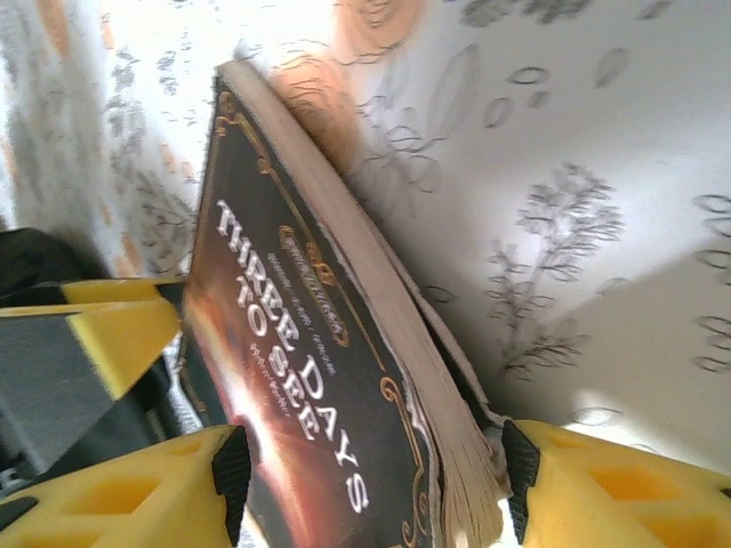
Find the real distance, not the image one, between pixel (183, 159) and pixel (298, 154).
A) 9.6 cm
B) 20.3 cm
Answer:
A
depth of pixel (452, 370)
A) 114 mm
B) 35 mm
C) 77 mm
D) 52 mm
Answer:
A
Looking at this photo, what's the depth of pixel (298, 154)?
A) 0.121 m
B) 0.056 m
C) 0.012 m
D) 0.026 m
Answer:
A
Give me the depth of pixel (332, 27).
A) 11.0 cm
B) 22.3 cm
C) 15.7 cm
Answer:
A
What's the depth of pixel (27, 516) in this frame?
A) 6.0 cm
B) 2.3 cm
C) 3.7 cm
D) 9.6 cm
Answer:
A
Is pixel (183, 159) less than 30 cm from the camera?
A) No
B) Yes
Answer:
B
